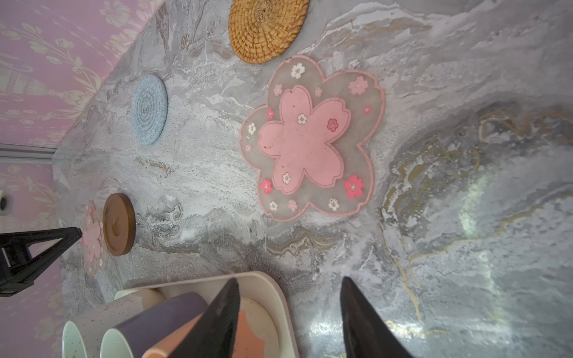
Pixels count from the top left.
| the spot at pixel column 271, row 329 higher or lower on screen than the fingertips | lower |
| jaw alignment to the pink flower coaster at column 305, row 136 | 2 cm to the right / 3 cm up |
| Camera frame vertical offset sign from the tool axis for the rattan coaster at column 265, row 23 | up |
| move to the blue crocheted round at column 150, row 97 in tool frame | 22 cm to the left / 4 cm up / 29 cm forward |
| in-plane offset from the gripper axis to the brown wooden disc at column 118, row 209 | 31 cm to the left / 14 cm down |
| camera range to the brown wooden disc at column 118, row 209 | 37 cm |
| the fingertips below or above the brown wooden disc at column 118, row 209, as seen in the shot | below |
